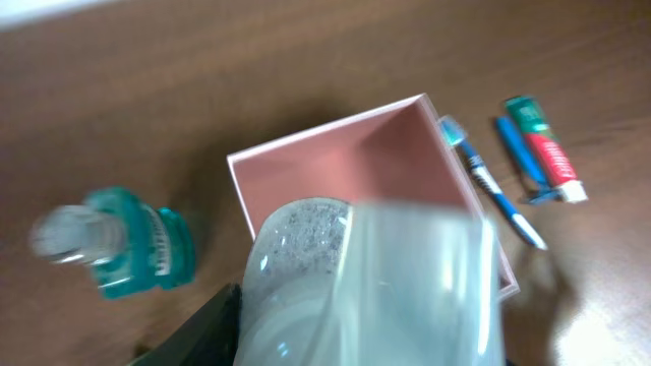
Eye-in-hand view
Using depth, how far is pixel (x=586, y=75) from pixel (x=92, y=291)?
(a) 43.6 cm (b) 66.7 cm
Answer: b
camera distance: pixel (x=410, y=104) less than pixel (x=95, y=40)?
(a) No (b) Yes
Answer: b
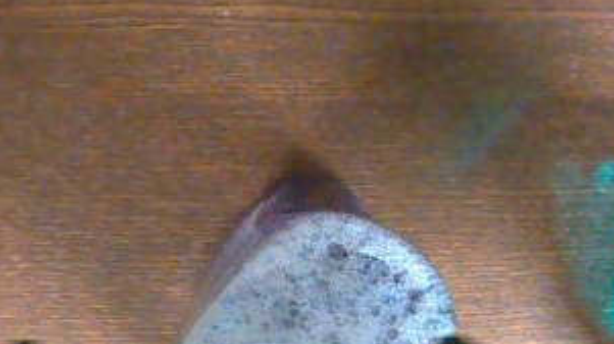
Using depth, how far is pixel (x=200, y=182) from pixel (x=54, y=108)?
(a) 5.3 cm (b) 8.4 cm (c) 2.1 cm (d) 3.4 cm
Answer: a
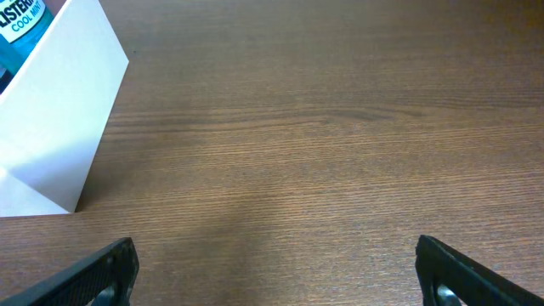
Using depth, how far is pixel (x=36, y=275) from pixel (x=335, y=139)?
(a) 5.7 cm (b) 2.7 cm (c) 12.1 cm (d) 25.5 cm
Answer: d
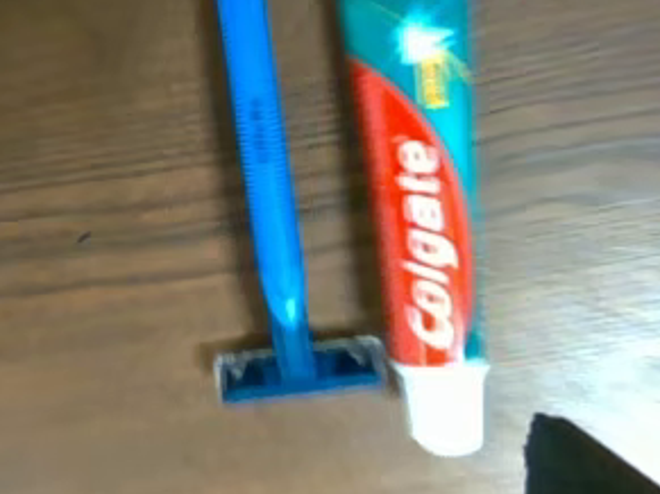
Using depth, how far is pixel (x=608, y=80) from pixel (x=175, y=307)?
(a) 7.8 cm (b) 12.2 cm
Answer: b
